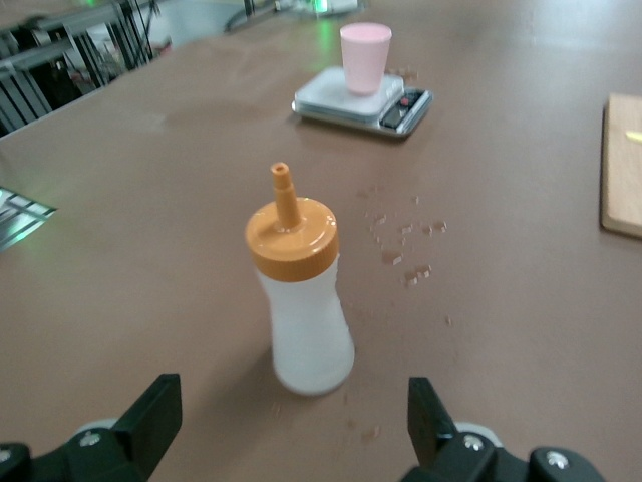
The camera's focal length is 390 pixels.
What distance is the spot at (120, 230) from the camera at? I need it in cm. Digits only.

46.9

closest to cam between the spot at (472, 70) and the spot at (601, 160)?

spot at (601, 160)

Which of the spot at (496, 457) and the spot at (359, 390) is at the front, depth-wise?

spot at (496, 457)

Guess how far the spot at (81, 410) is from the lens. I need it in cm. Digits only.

31.5

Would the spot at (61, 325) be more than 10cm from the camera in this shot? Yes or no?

yes

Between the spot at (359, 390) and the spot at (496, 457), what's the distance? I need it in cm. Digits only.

23.0

